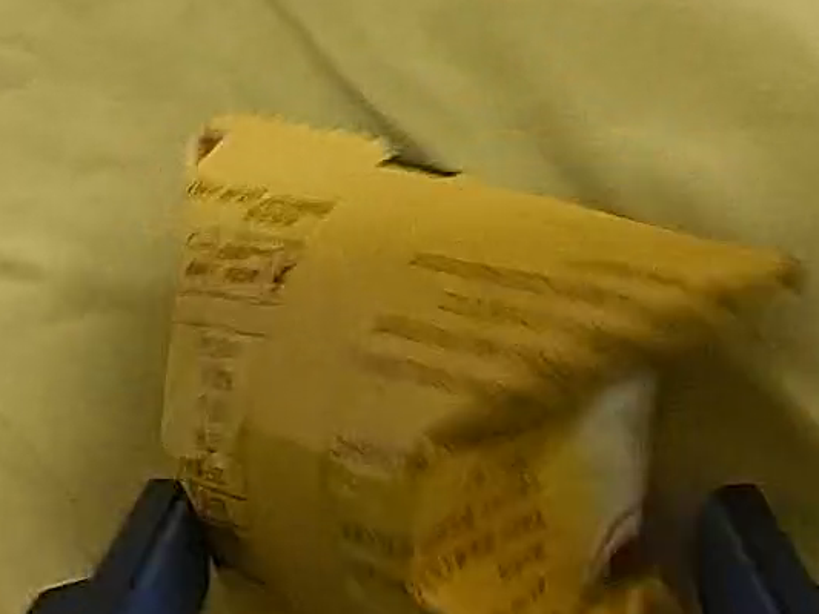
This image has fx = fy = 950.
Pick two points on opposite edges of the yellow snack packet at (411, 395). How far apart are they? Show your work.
Actual size ≈ 6.1 cm
Opposite edges: (169, 337), (648, 452)
Size in the image = √((648 − 169)² + (452 − 337)²) = 493 px
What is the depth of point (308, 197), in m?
0.111
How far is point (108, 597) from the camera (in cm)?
9.1
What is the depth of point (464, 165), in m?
0.126
